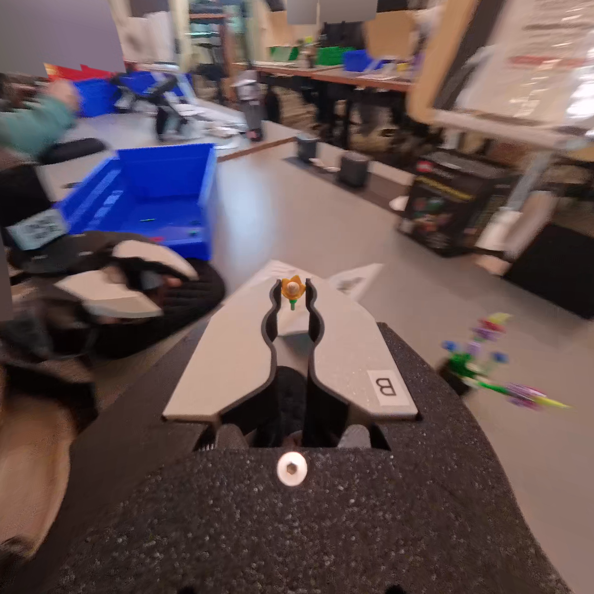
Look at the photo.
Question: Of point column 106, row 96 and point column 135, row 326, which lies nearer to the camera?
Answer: Point column 135, row 326

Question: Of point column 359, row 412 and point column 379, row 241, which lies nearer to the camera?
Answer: Point column 359, row 412

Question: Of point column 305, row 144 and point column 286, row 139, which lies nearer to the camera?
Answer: Point column 305, row 144

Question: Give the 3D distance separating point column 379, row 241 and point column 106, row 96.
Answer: 1418 mm

